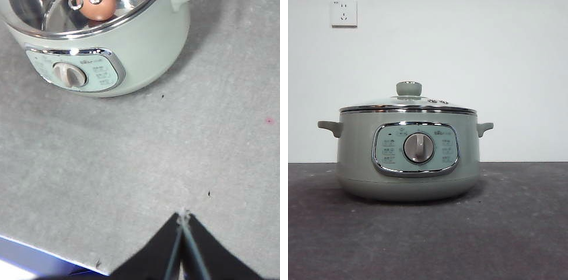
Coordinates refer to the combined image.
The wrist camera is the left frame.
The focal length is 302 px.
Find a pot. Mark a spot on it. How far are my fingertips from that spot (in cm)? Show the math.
Where the fingertips would meet: at (185, 219), depth ≈ 13.4 cm
Pot: at (140, 54), depth ≈ 37.8 cm
Ahead = object depth - fingertip depth = 37.8 - 13.4 = 24.4 cm
Right of the fingertips ≈ -5.6 cm
Down from the fingertips ≈ -15.8 cm
Distance = sqrt(ahead^2 + right^2 + down^2) = sqrt(24.4^2 + (-5.6)^2 + (-15.8)^2) = 29.6 cm
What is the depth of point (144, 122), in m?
0.440
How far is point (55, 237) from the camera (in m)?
0.393
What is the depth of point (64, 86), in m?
0.400
